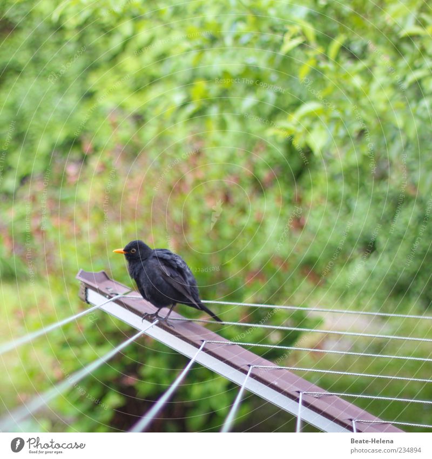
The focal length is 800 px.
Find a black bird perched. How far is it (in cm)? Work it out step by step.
Position in the image: (162, 277)
Endpoints: (125, 247), (221, 320)
Size in pixels = √((221 - 125)² + (320 - 247)²) = 121 px
Actual size ≈ 21.2 cm
Distance = focal length · actual size / size in pixels = 800 · 21.2 / 121 = 140.2 cm
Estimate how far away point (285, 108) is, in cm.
177.8
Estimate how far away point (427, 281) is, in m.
1.951
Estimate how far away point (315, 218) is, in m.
2.024
